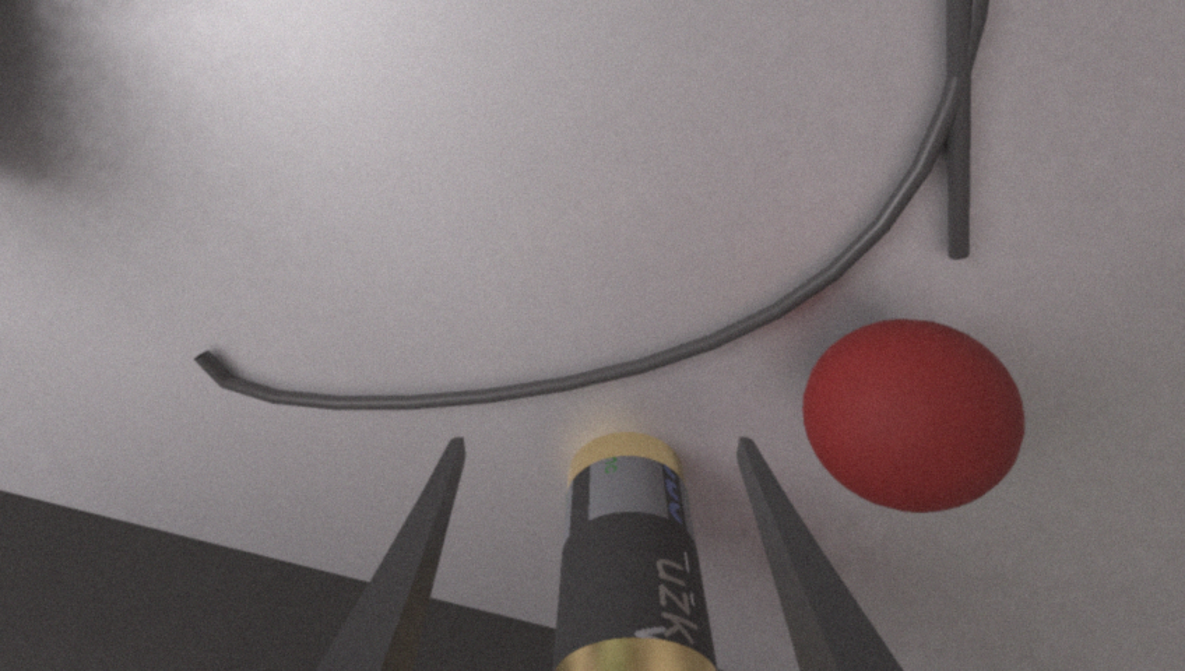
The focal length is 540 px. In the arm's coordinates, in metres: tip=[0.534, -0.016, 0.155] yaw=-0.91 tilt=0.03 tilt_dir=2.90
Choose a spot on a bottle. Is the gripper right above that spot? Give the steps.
Bottle: at (630, 564)
Going straight down, the gripper lands at: (603, 255)
Offset right in the image ≈ 0.011 m
Offset up in the image ≈ -0.085 m
Image right, in the arm's axes = (cos(yaw), sin(yaw)) = (cos(-0.91), sin(-0.91)) = (0.614, -0.790)
Image up, in the arm's axes = (-sin(yaw), cos(yaw)) = (0.790, 0.614)
Move = offset right · image right + offset up · image up = 0.011 · (0.614, -0.790) + (-0.085) · (0.790, 0.614) = (-0.060, -0.061) m
Target = tip + move = (0.534, -0.016) + (-0.060, -0.061) = (0.474, -0.077) m
Distance to move = √((-0.060)² + (-0.061)²) = 0.086 m
Lined up (within 0.02 m)? 0.086 ≥ 0.02, so no
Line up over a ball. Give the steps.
Ball: at (913, 415)
Going straight down, the gripper lands at: (603, 255)
Offset right in the image ≈ 0.092 m
Offset up in the image ≈ -0.026 m
Image right, in the arm's axes = (cos(yaw), sin(yaw)) = (cos(-0.91), sin(-0.91)) = (0.614, -0.790)
Image up, in the arm's axes = (-sin(yaw), cos(yaw)) = (0.790, 0.614)
Move = offset right · image right + offset up · image up = 0.092 · (0.614, -0.790) + (-0.026) · (0.790, 0.614) = (0.036, -0.089) m
Target = tip + move = (0.534, -0.016) + (0.036, -0.089) = (0.570, -0.105) m
Distance to move = √(0.036² + (-0.089)²) = 0.096 m
Lined up to begin with (within 0.02 m)? 0.096 ≥ 0.02, so no
